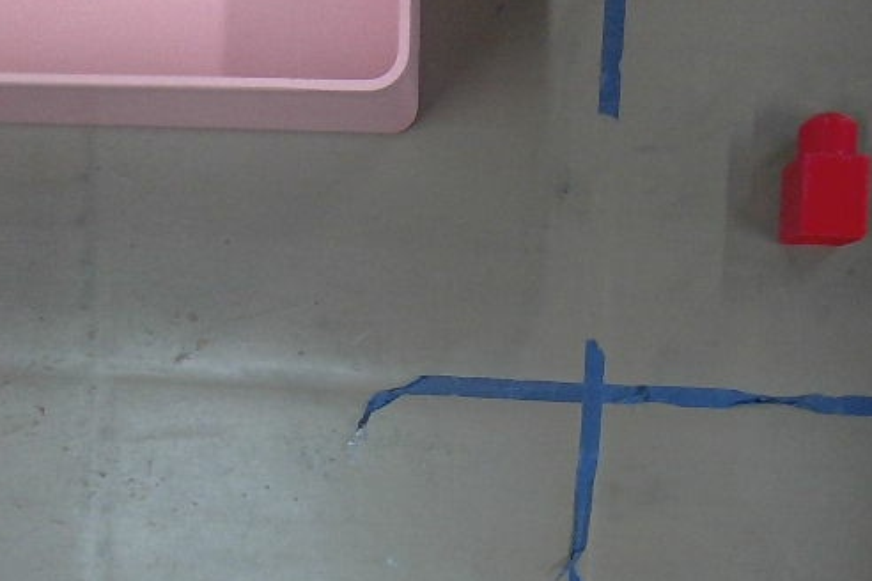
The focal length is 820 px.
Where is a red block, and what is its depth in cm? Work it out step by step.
Position in the image: (825, 181)
Edges: (823, 245), (831, 112)
Apparent span = sqrt((831 - 823)^2 + (245 - 112)^2) = 133 px
True span ≈ 6.2 cm
Depth = focal length * true span / apparent span = 820 * 6.2 / 133 = 38.2 cm
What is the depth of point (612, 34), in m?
0.40
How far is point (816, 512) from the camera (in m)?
0.42
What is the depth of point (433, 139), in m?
0.40
